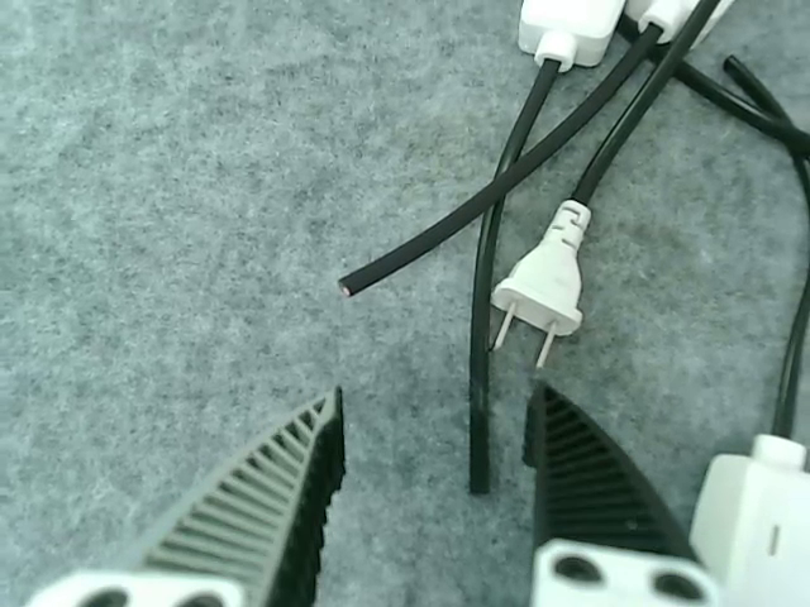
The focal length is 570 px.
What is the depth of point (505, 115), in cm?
15.4
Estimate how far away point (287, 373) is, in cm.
14.5
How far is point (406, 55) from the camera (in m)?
0.156
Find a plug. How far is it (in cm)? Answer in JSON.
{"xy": [541, 290], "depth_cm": 13.5}
